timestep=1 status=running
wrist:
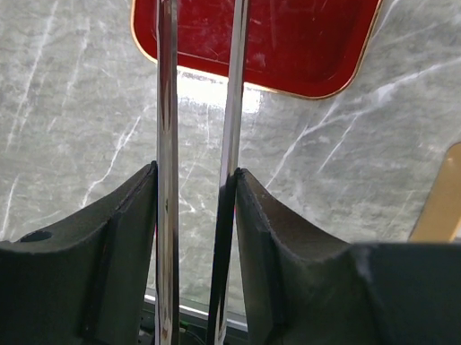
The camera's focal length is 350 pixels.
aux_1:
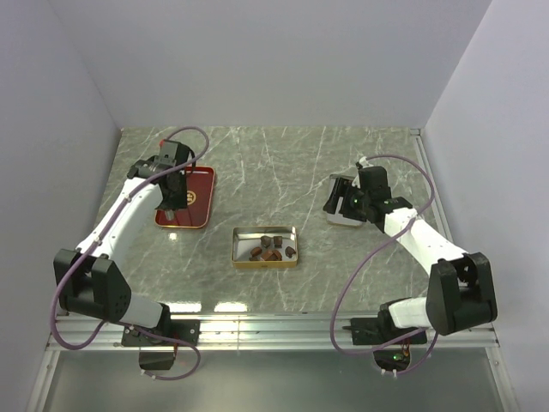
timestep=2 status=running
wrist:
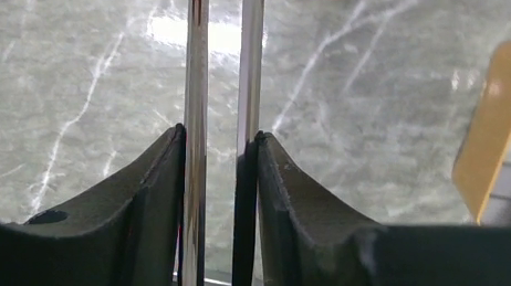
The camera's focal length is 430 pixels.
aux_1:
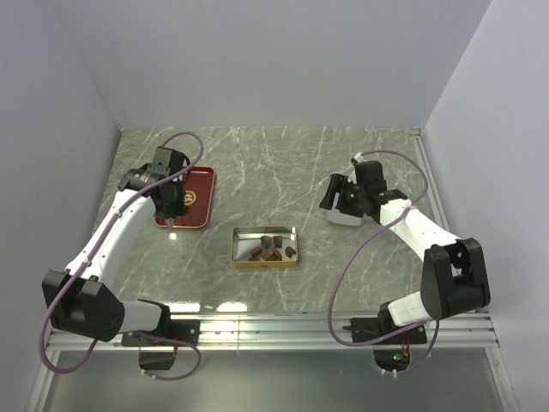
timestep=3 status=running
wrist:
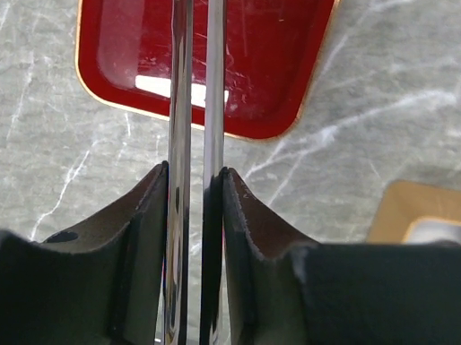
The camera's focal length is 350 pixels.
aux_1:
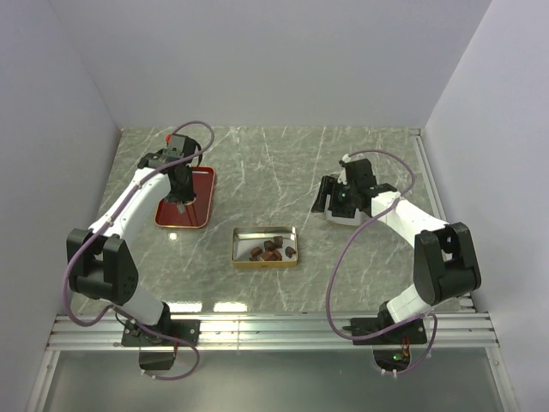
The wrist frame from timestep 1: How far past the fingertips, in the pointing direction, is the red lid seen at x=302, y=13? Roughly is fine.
14 cm.
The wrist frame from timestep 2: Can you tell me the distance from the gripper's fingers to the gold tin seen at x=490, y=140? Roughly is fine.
20 cm.
